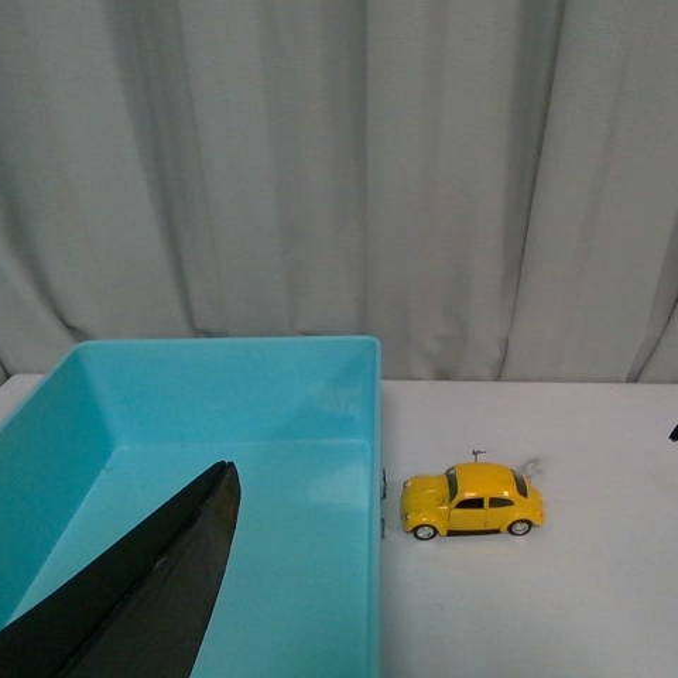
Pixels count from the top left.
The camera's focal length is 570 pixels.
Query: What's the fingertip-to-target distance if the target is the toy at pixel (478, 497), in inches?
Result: Around 12.1 in.
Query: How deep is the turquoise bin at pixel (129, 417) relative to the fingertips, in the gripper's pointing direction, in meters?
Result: Around 0.305 m.
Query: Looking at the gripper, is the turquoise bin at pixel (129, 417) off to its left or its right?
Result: Left.
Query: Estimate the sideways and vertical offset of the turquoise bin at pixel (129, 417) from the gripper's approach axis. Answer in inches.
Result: 9.6 in to the left, then 8.7 in down.
